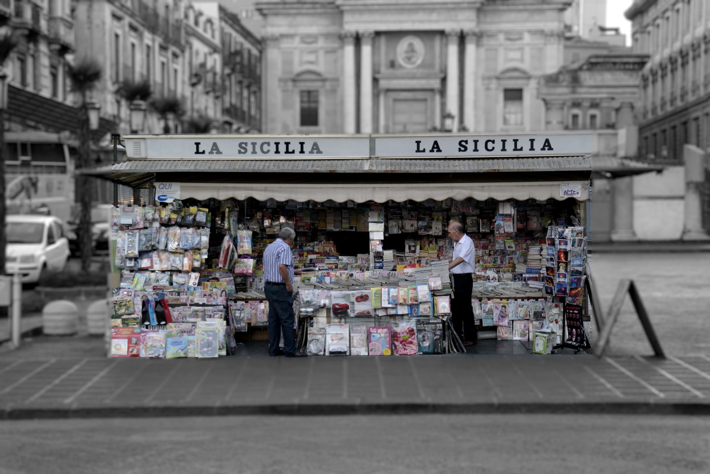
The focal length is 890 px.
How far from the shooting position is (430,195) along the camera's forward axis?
433 inches

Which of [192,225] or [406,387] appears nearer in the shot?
[406,387]

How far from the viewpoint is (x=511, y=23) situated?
5819 cm

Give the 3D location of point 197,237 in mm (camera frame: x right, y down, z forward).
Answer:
(-2010, 3, 11359)

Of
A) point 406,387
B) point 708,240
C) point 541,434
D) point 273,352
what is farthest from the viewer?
point 708,240

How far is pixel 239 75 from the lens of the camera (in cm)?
6938

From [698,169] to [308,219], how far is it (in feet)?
112

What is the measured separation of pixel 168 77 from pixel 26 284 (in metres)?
34.5

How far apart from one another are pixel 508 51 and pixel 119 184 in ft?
165

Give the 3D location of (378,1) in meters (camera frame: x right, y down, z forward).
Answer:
(1.46, -14.84, 56.25)

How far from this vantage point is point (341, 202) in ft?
39.3

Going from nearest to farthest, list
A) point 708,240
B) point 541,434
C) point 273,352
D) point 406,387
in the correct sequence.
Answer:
point 541,434, point 406,387, point 273,352, point 708,240

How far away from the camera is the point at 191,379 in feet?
32.1

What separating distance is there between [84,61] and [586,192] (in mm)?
19195

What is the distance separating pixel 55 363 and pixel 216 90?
53647mm

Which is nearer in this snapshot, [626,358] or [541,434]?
[541,434]

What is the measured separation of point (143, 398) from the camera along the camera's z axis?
8945 mm

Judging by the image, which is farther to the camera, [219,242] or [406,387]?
[219,242]

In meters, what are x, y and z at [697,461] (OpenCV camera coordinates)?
(2.67, 1.75, 6.94)

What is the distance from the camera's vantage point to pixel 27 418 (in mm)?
8617

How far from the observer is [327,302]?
11.1 meters

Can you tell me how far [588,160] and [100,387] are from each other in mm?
6149

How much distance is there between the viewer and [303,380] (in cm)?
977
